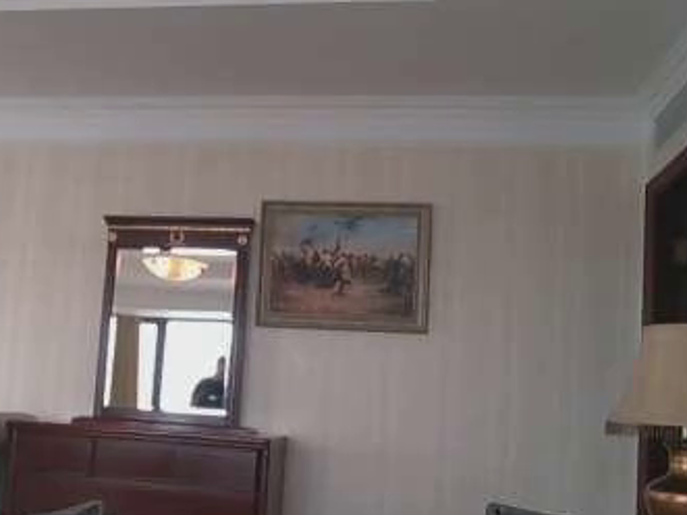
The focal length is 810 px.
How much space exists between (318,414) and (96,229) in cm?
139.8

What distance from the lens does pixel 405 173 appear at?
3841 mm

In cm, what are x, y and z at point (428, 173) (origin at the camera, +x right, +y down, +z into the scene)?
(38.1, -37.7, 383.4)

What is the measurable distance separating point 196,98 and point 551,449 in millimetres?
2279

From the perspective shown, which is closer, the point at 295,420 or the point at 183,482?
the point at 183,482

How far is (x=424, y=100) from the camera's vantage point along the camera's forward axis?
384.3 cm

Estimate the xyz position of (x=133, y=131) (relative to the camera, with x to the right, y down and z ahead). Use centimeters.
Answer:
(-102.6, -61.2, 396.6)

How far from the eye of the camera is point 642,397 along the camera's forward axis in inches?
92.07

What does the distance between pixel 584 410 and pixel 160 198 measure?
7.077 ft

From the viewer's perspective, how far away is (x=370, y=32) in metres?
3.234

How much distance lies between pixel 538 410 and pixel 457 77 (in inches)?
58.06

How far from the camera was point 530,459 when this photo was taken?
3554mm

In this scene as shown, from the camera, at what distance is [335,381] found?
3674 mm

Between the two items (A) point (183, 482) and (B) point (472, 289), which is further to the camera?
(B) point (472, 289)

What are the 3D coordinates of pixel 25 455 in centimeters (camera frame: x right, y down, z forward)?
(-133.0, 83.0, 324.6)

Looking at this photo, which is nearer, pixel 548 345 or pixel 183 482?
pixel 183 482

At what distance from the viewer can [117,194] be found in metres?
3.917

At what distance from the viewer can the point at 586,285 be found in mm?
3691

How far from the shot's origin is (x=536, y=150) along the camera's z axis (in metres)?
3.822

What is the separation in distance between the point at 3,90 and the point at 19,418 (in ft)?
5.292

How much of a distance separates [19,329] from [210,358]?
975 mm
